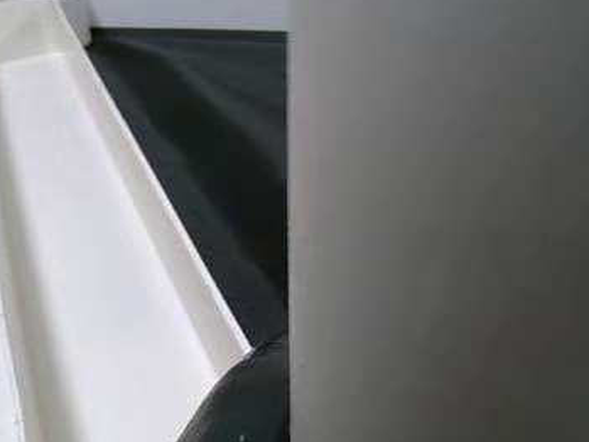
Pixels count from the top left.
In the real scene, the surface at (439, 134) and the surface at (36, 19) are separated by 47.0cm, point to point.
Between the surface at (36, 123) and the surface at (36, 19), the one closer to the camera is the surface at (36, 123).
The camera's distance to the surface at (10, 5) comes out to 46.0cm.
